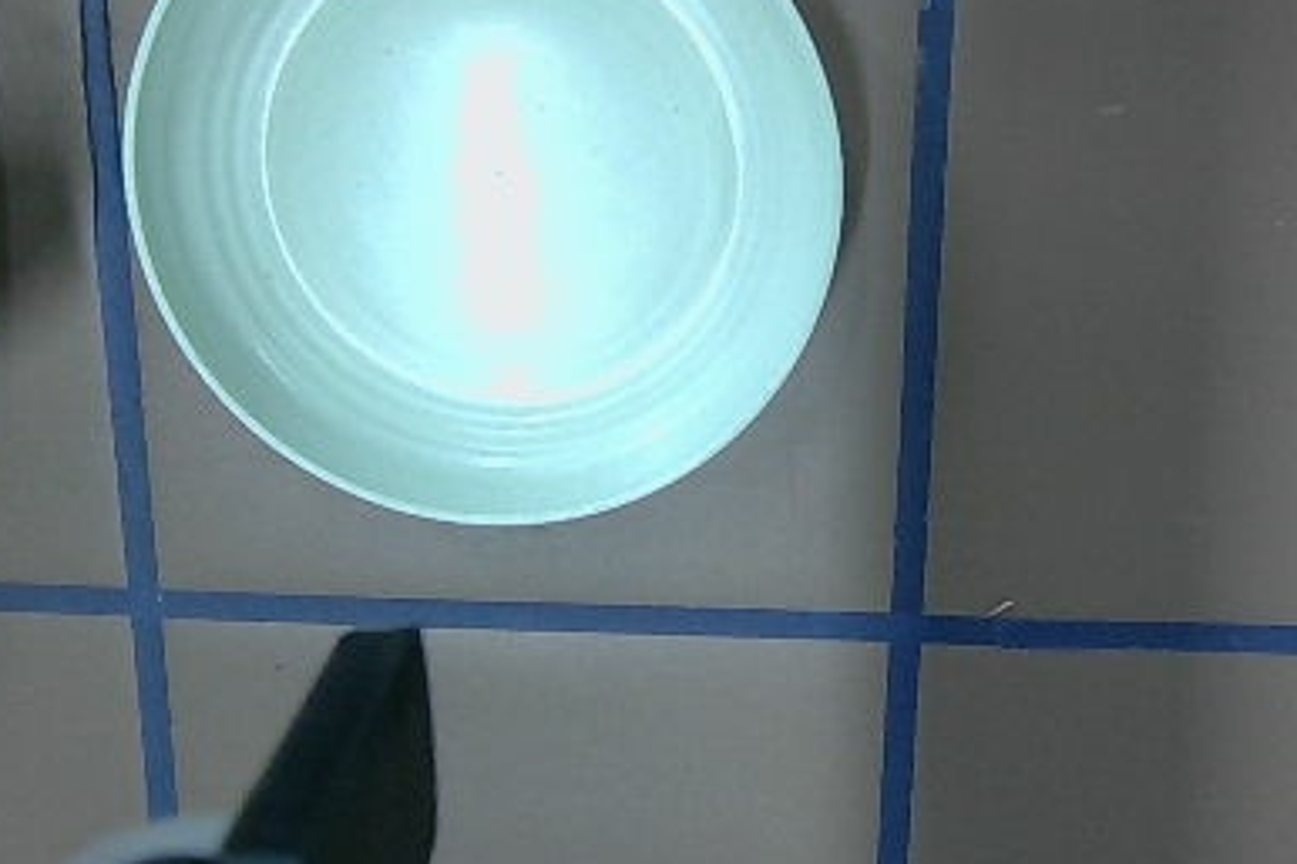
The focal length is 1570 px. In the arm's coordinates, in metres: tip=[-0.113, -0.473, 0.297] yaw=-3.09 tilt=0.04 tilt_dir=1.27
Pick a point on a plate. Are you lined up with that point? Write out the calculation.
Plate: at (485, 142)
Going straight down, the gripper lands at: (863, 159)
Offset right in the picture: about -0.107 m
Offset up in the picture: about 0.008 m
Picture right, in the arm's axes = (cos(yaw), sin(yaw)) = (cos(-3.09), sin(-3.09)) = (-0.999, -0.052)
Picture up, in the arm's axes = (-sin(yaw), cos(yaw)) = (0.052, -0.999)
Move = offset right * picture right + offset up * picture up = -0.107 * (-0.999, -0.052) + 0.008 * (0.052, -0.999) = (0.107, -0.002) m
New position = tip + move = (-0.113, -0.473) + (0.107, -0.002) = (-0.006, -0.475) m
Distance to move = sqrt(0.107^2 + (-0.002)^2) = 0.107 m
Lined up (within 0.02 m)? 0.107 >= 0.02, so no
